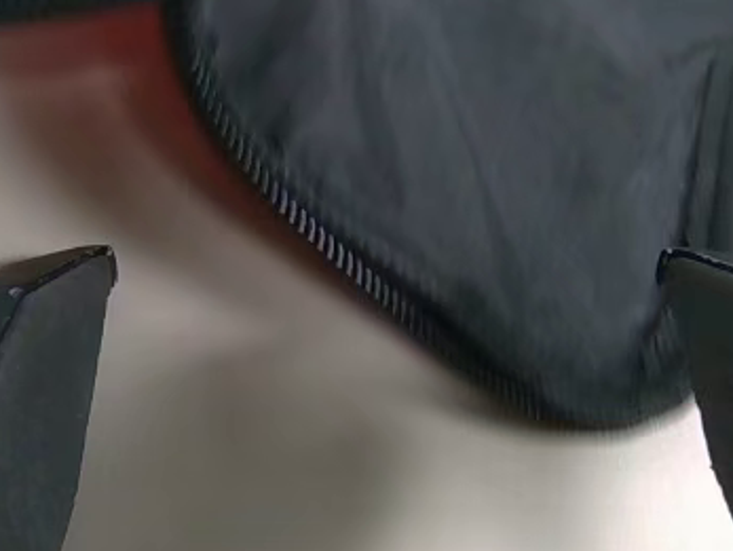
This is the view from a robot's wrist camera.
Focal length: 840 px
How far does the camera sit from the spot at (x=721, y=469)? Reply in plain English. Looks like 9.3 cm.
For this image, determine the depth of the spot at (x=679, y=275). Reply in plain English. Estimated at 10.2 cm.
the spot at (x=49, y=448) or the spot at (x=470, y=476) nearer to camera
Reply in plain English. Pretty sure it's the spot at (x=49, y=448).
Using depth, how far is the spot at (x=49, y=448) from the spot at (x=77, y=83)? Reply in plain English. I get 6.1 cm.
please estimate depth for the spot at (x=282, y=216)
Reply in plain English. Around 12.3 cm.
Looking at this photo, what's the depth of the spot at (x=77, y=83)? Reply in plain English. About 11.8 cm.
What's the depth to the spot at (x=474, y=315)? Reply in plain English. 12.5 cm from the camera.
